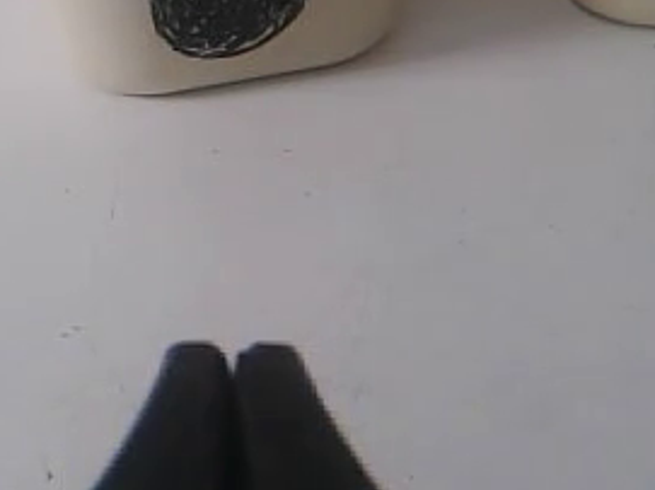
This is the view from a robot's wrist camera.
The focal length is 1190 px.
point x=189, y=76/point x=453, y=261 farther from lens: point x=189, y=76
point x=1, y=423 depth: 366 millimetres
point x=1, y=15 vs point x=308, y=370 nearer camera: point x=308, y=370
depth to point x=433, y=160: 472 millimetres
